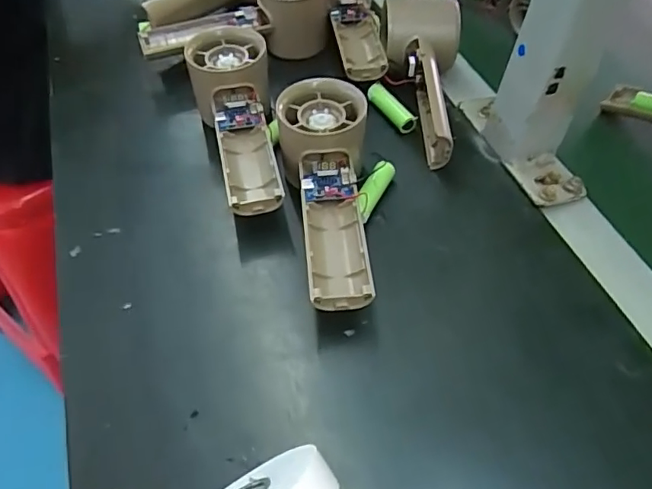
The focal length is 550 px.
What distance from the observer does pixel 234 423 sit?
0.277 meters

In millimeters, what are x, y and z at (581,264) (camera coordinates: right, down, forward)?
(154, 12, 330)

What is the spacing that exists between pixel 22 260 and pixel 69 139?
1.551ft

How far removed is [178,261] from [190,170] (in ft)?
0.261

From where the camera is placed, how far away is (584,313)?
0.313 m

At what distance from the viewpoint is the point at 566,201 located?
360 mm

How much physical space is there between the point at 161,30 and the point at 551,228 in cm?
33.7

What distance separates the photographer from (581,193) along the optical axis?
0.360m

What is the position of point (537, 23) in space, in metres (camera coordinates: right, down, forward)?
(0.127, -0.132, 0.329)

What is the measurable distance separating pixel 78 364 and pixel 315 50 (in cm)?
31.9

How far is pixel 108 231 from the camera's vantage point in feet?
1.161

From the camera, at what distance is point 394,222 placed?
357mm

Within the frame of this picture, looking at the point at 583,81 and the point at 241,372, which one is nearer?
the point at 241,372

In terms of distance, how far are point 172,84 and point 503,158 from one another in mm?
273

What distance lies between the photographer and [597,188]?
1.380 ft

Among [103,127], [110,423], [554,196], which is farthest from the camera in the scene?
[103,127]

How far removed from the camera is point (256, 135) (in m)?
0.373

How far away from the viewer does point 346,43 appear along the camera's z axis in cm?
44.4

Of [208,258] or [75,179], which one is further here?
[75,179]

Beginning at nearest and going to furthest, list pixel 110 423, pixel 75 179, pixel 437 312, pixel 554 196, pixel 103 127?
pixel 110 423 → pixel 437 312 → pixel 554 196 → pixel 75 179 → pixel 103 127

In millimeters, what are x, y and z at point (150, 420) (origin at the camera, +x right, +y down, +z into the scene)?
(-89, 89, 277)

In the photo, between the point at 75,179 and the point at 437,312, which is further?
the point at 75,179

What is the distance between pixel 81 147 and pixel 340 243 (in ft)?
0.777
